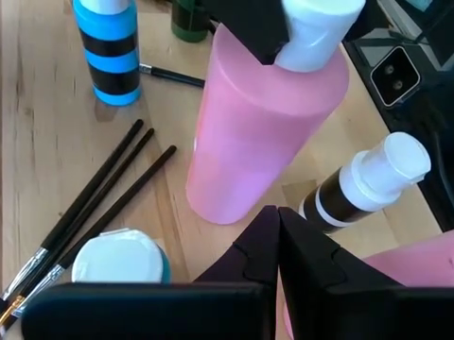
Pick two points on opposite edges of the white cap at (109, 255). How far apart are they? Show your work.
Real size ~ 2.6 cm
Edge pixels: (78, 255), (162, 255)
Size in pixels = 162 - 78 = 84 px
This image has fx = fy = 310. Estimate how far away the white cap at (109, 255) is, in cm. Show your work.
Depth = focal length * real size / size in pixels = 310 * 2.6 / 84 = 9.6 cm
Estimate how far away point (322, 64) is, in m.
0.091
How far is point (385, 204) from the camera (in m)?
0.169
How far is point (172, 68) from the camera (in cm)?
26.2
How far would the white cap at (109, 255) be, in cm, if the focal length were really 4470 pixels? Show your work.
Depth = focal length * real size / size in pixels = 4470 * 2.6 / 84 = 138.4 cm
